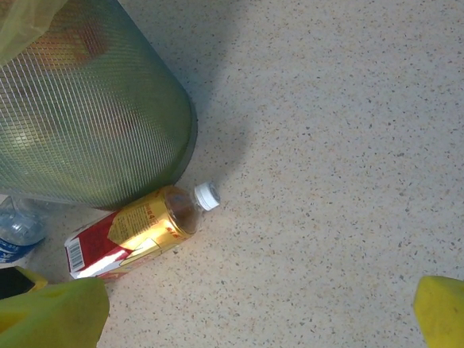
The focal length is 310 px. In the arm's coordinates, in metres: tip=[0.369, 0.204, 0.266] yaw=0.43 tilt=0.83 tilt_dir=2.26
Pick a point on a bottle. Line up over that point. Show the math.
Bottle: at (105, 249)
Where the gripper would land: (325, 286)
Offset right in the picture ≈ -0.225 m
Offset up in the picture ≈ 0.037 m
Picture right, in the arm's axes = (cos(yaw), sin(yaw)) = (cos(0.43), sin(0.43)) = (0.909, 0.417)
Picture up, in the arm's axes = (-sin(yaw), cos(yaw)) = (-0.417, 0.909)
Move = offset right · picture right + offset up · picture up = -0.225 · (0.909, 0.417) + 0.037 · (-0.417, 0.909) = (-0.220, -0.060) m
New position = tip + move = (0.369, 0.204) + (-0.220, -0.060) = (0.149, 0.144) m
Length of the move = √((-0.220)² + (-0.060)²) = 0.228 m
Lined up to begin with (within 0.02 m)? 0.228 ≥ 0.02, so no
